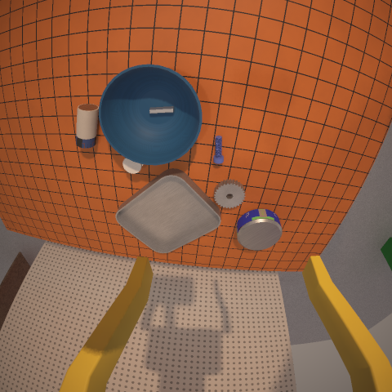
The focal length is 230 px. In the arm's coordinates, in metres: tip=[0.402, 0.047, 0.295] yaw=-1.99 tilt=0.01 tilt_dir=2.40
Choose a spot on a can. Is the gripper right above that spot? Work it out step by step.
Can: at (258, 229)
Going straight down, the gripper lands at: (220, 118)
Gap right in the picture: about 0.073 m
Gap up in the picture: about -0.188 m
Picture right, in the arm's axes = (cos(yaw), sin(yaw)) = (cos(-1.99), sin(-1.99)) = (-0.407, -0.913)
Picture up, in the arm's axes = (-sin(yaw), cos(yaw)) = (0.913, -0.407)
Move = gap right * picture right + gap up * picture up = 0.073 * (-0.407, -0.913) + (-0.188) * (0.913, -0.407) = (-0.201, 0.010) m
Target = tip + move = (0.402, 0.047) + (-0.201, 0.010) = (0.201, 0.057) m
Distance to move = sqrt((-0.201)^2 + 0.010^2) = 0.201 m
Lined up (within 0.02 m)? 0.201 >= 0.02, so no
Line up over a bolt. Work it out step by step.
Bolt: at (218, 150)
Going straight down, the gripper lands at: (220, 118)
Gap right in the picture: about -0.002 m
Gap up in the picture: about -0.047 m
Picture right, in the arm's axes = (cos(yaw), sin(yaw)) = (cos(-1.99), sin(-1.99)) = (-0.407, -0.913)
Picture up, in the arm's axes = (-sin(yaw), cos(yaw)) = (0.913, -0.407)
Move = gap right * picture right + gap up * picture up = -0.002 * (-0.407, -0.913) + (-0.047) * (0.913, -0.407) = (-0.042, 0.021) m
Target = tip + move = (0.402, 0.047) + (-0.042, 0.021) = (0.360, 0.068) m
Distance to move = sqrt((-0.042)^2 + 0.021^2) = 0.047 m
Already lined up (within 0.02 m)? 0.047 >= 0.02, so no
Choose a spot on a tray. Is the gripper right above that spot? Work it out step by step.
Tray: at (169, 212)
Going straight down, the gripper lands at: (220, 118)
Gap right in the picture: about -0.089 m
Gap up in the picture: about -0.178 m
Picture right, in the arm's axes = (cos(yaw), sin(yaw)) = (cos(-1.99), sin(-1.99)) = (-0.407, -0.913)
Picture up, in the arm's axes = (-sin(yaw), cos(yaw)) = (0.913, -0.407)
Move = gap right * picture right + gap up * picture up = -0.089 * (-0.407, -0.913) + (-0.178) * (0.913, -0.407) = (-0.126, 0.154) m
Target = tip + move = (0.402, 0.047) + (-0.126, 0.154) = (0.276, 0.201) m
Distance to move = sqrt((-0.126)^2 + 0.154^2) = 0.199 m
Lined up (within 0.02 m)? 0.199 >= 0.02, so no
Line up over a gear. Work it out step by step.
Gear: at (227, 197)
Going straight down, the gripper lands at: (220, 118)
Gap right in the picture: about 0.015 m
Gap up in the picture: about -0.135 m
Picture right, in the arm's axes = (cos(yaw), sin(yaw)) = (cos(-1.99), sin(-1.99)) = (-0.407, -0.913)
Picture up, in the arm's axes = (-sin(yaw), cos(yaw)) = (0.913, -0.407)
Move = gap right * picture right + gap up * picture up = 0.015 * (-0.407, -0.913) + (-0.135) * (0.913, -0.407) = (-0.129, 0.041) m
Target = tip + move = (0.402, 0.047) + (-0.129, 0.041) = (0.273, 0.088) m
Distance to move = sqrt((-0.129)^2 + 0.041^2) = 0.135 m
Already lined up (within 0.02 m)? 0.135 >= 0.02, so no
